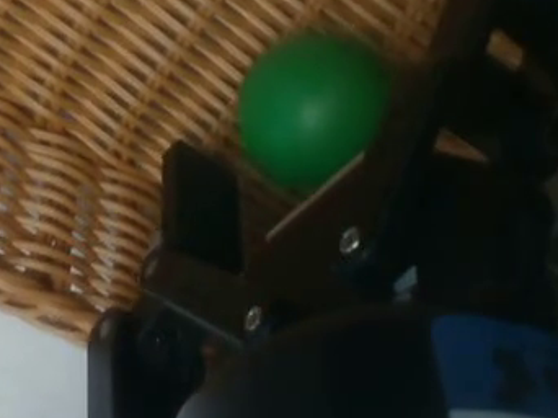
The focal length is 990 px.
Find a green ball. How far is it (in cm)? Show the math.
Location: (314, 108)
Opposite edges: (251, 163), (369, 45)
Apparent size = √((369 - 251)² + (163 - 45)²) = 167 px
Real size ≈ 4.4 cm
Depth = focal length × real size / apparent size = 990 × 4.4 / 167 = 26.1 cm
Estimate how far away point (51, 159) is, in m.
0.296
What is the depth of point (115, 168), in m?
0.306
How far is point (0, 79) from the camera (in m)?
0.296
